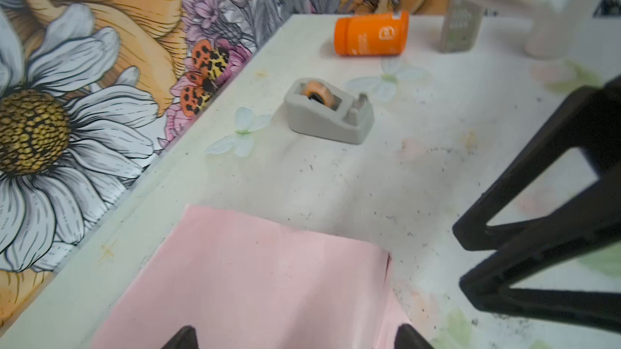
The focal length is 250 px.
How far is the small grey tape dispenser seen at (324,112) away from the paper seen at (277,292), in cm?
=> Roughly 22.7 cm in a straight line.
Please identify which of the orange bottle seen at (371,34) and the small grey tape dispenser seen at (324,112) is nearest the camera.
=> the small grey tape dispenser
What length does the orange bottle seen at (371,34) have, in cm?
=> About 11.1 cm, I think.
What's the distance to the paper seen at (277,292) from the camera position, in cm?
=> It's about 18.2 cm away.
